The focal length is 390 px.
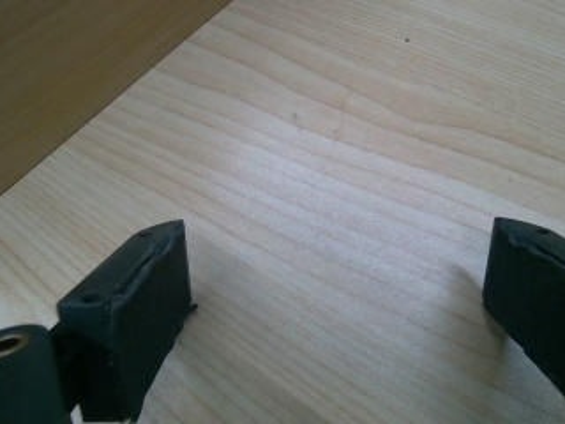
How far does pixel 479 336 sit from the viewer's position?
9.5 centimetres

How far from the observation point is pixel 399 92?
0.137m

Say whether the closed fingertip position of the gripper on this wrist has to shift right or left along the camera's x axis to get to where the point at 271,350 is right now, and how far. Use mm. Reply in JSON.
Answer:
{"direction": "left", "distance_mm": 18}

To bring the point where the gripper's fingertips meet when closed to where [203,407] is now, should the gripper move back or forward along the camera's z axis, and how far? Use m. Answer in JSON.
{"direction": "back", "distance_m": 0.021}

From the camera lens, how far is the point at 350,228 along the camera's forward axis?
0.111 m

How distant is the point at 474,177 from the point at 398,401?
0.071m

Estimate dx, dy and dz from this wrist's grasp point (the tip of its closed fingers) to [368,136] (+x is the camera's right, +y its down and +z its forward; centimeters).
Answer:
(1.4, -3.2, 1.6)

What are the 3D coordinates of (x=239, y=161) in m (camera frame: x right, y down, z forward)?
(-0.014, -0.016, 0.125)

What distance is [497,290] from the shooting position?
80 mm

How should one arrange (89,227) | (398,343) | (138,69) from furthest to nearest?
1. (138,69)
2. (89,227)
3. (398,343)

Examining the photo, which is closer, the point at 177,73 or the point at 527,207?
the point at 527,207

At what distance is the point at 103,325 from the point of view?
58mm

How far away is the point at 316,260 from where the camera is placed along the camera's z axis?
0.351 feet

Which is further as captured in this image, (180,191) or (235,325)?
(180,191)

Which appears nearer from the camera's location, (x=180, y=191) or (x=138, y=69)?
(x=180, y=191)

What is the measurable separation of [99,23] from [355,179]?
9.4 cm

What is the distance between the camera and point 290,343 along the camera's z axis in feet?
0.317

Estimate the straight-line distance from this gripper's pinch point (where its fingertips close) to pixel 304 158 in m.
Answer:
0.028

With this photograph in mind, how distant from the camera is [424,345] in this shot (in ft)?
0.310

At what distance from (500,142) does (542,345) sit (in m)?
0.078

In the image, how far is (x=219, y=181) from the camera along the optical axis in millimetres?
122

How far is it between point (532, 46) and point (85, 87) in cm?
16.6

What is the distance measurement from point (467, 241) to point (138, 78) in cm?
12.7

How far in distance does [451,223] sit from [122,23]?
12.3 centimetres

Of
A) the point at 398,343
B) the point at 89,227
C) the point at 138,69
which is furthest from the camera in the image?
the point at 138,69

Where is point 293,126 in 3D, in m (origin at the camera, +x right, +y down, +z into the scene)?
(0.004, -0.029, 0.131)

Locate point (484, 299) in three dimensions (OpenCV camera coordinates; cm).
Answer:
(5.3, 2.3, 9.7)
